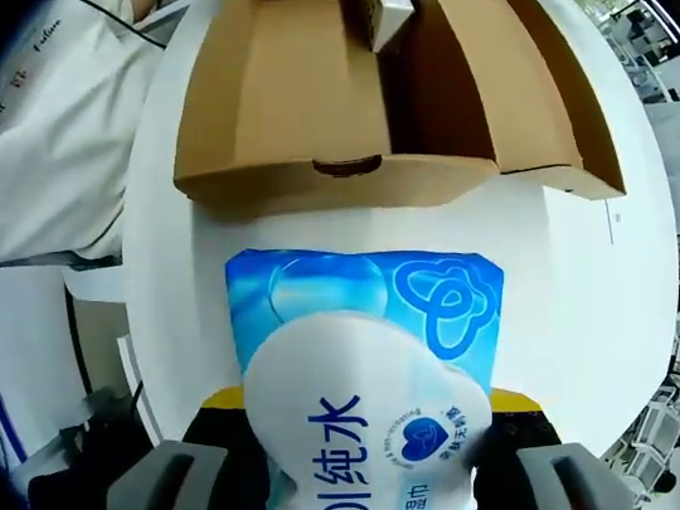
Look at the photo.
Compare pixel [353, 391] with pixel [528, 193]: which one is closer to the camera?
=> pixel [353, 391]
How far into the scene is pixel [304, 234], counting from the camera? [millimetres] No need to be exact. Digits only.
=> 192
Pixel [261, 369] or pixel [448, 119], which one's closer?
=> pixel [261, 369]
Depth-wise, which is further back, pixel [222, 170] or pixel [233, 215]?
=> pixel [233, 215]
